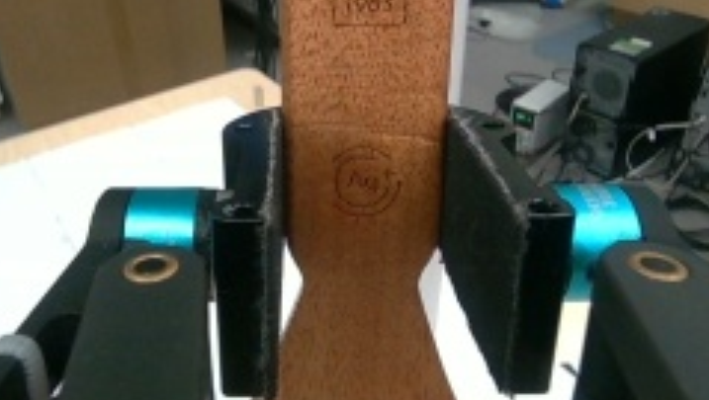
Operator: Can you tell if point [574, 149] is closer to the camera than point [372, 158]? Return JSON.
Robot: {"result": false}
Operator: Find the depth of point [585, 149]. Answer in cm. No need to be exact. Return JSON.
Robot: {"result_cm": 183}
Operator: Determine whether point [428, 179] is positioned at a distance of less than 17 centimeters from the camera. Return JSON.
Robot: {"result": true}
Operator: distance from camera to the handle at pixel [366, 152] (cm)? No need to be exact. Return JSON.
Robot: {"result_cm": 10}
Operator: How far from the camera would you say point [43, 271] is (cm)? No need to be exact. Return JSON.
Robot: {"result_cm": 57}
